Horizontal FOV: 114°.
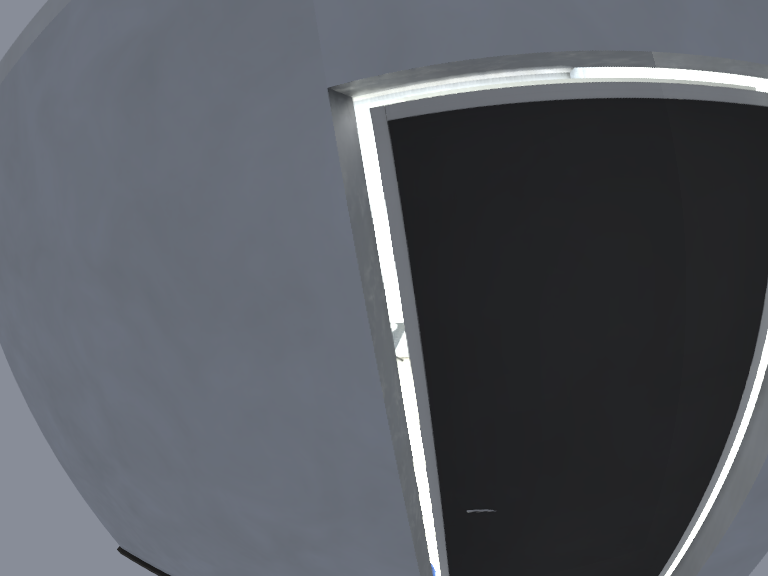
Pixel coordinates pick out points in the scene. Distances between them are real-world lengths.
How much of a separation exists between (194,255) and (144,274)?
7.23 inches

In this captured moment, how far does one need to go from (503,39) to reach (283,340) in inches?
25.13

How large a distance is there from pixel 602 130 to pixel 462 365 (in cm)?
53.0

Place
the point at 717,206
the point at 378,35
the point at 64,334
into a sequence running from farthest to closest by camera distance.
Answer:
the point at 64,334
the point at 717,206
the point at 378,35

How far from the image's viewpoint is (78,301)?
0.893m

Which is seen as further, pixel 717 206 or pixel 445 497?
pixel 445 497

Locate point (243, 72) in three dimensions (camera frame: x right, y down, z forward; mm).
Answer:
(-241, -370, 559)

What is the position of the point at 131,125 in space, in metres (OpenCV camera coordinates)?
(-0.542, -0.349, 0.651)

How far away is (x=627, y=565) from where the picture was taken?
866 millimetres

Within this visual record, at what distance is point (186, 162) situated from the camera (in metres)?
0.644

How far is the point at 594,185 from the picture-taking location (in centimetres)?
59.1

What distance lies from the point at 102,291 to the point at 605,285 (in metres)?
1.185

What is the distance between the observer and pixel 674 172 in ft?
1.760

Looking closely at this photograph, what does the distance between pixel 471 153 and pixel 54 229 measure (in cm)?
114.5

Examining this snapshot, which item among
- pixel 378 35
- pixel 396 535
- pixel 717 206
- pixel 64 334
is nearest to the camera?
pixel 378 35

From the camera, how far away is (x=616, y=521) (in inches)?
32.03

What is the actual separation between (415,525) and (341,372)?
1.703ft

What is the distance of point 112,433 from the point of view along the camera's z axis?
1095 millimetres

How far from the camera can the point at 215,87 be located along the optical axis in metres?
0.580

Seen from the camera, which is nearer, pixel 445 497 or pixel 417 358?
pixel 417 358

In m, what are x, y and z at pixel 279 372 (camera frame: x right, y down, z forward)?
(-0.211, 0.171, 0.746)

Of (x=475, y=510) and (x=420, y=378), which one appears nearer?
(x=420, y=378)

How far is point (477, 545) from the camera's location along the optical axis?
960mm
